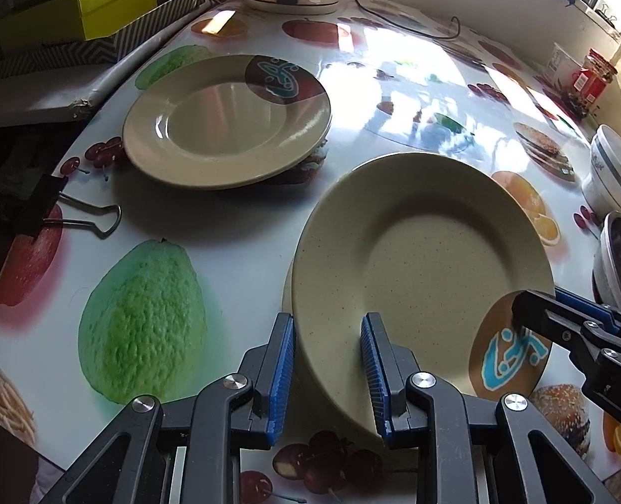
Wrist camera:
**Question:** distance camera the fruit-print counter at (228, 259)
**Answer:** about 15.8 cm

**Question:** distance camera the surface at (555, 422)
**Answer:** about 12.7 cm

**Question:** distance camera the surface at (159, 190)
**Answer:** about 17.3 cm

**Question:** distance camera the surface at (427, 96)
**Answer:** about 26.1 cm

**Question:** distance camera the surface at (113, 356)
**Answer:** about 12.6 cm

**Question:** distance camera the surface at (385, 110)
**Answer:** about 23.7 cm

